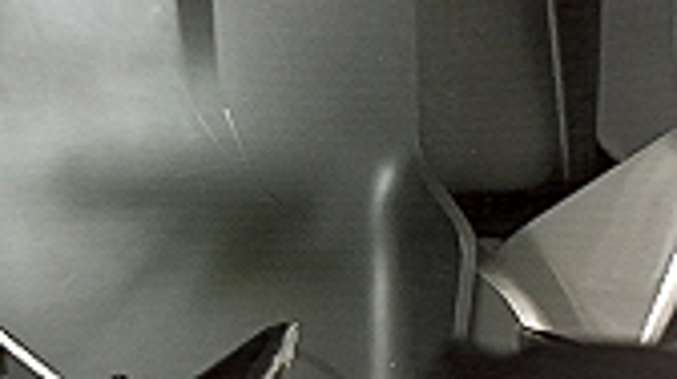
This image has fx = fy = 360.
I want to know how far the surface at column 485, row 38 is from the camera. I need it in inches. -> 11.3 inches.
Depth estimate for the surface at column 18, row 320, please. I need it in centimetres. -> It's roughly 14.6 centimetres from the lens.
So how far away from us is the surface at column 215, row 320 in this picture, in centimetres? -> That's 18.2 centimetres.
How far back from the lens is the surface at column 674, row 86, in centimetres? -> Roughly 35.2 centimetres from the viewpoint.
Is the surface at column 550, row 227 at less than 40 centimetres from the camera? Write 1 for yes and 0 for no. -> 1
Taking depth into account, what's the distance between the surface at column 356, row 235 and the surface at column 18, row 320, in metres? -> About 0.159 metres, straight-line.
